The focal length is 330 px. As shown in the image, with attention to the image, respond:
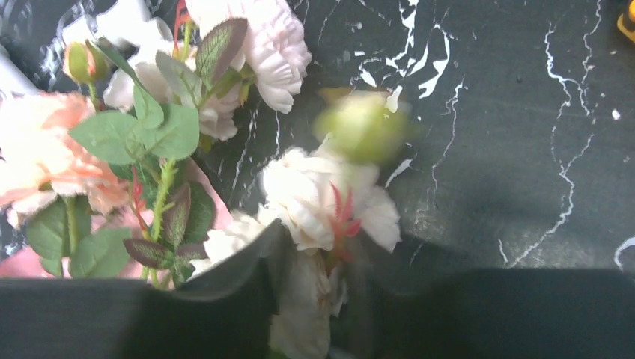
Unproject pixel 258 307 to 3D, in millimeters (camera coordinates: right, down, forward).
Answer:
(-13, 28, 72)

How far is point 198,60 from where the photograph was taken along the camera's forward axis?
15.7 centimetres

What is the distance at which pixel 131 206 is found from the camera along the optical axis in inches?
7.89

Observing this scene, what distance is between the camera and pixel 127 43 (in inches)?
9.75

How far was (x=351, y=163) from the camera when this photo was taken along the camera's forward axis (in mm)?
131

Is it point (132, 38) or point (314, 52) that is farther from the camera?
point (132, 38)

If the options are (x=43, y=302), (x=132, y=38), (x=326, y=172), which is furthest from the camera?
(x=132, y=38)

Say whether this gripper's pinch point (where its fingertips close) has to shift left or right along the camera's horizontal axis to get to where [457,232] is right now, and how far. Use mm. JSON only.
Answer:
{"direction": "right", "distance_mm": 67}

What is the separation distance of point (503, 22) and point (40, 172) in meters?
0.261

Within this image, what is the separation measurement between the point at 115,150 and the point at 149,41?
3.91 inches

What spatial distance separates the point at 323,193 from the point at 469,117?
0.277 ft

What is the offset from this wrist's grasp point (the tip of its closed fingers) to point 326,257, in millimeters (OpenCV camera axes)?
(5, 11, -17)

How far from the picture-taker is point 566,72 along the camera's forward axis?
141mm

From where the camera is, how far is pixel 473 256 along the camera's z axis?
0.485 feet

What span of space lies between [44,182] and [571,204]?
0.270 meters

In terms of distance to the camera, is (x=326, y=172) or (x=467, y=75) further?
(x=467, y=75)

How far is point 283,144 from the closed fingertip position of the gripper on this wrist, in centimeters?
6.7

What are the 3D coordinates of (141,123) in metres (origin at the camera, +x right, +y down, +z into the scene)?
(-0.099, -0.034, 0.180)

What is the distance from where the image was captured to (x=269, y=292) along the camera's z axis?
0.284 ft

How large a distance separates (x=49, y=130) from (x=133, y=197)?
6.7cm

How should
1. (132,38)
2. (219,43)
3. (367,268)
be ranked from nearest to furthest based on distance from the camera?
1. (367,268)
2. (219,43)
3. (132,38)

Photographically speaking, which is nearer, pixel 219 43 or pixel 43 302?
pixel 43 302

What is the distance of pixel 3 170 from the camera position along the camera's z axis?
7.36 inches

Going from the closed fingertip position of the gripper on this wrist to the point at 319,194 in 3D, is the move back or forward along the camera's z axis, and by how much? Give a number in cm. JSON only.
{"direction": "back", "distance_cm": 2.3}

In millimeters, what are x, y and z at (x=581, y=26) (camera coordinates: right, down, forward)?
(115, -68, 140)

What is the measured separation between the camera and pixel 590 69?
13.7 cm

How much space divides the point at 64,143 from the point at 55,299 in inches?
7.84
